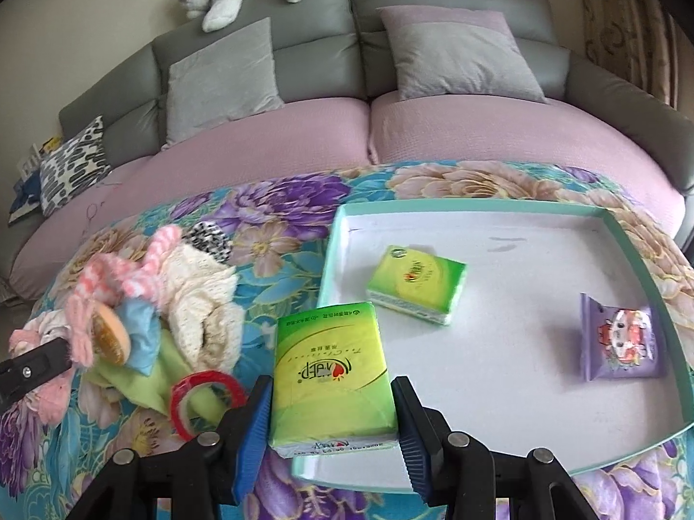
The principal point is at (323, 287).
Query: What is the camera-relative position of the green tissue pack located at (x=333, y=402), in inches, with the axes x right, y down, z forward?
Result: [0.1, 1.4, 4.1]
